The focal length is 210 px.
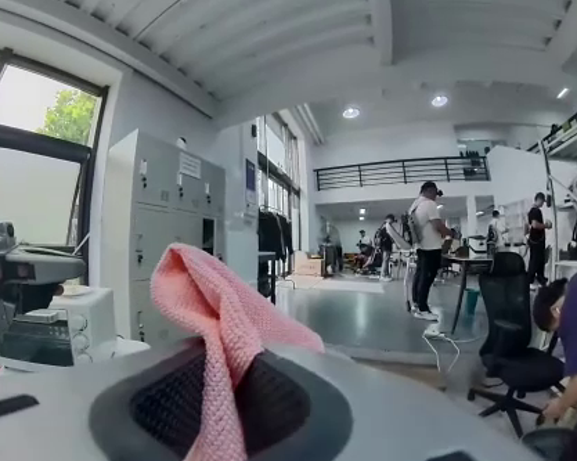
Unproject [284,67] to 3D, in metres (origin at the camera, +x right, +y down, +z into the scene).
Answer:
(0.048, -1.577, 1.775)

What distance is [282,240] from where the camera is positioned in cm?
336.9

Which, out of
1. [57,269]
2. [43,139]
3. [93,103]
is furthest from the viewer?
[93,103]

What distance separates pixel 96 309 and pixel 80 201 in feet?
3.98

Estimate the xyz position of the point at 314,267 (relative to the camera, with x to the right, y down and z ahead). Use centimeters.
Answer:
(67.0, 92.3, 530.3)

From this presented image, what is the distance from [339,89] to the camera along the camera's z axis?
5.952 feet

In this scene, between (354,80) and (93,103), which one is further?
(354,80)

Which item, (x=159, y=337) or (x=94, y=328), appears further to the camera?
(x=159, y=337)

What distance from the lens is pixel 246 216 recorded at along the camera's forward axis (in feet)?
9.56

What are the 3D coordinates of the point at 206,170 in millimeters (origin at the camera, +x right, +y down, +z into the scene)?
(-611, -470, 1490)

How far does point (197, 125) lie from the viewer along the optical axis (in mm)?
1971

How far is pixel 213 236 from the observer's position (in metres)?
1.49

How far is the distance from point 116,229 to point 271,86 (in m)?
1.99

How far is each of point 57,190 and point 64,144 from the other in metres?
0.36

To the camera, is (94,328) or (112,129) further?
(112,129)

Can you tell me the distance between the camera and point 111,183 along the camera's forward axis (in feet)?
3.21

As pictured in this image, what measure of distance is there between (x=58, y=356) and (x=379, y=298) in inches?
146.02

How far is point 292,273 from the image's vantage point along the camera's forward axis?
5.55 metres

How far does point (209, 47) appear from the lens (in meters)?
1.39

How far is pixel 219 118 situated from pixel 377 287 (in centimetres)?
397.1

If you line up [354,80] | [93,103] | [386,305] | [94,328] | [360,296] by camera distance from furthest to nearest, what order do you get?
1. [360,296]
2. [386,305]
3. [354,80]
4. [93,103]
5. [94,328]

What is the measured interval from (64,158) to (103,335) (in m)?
1.47

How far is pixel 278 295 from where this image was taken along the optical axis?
11.317 feet
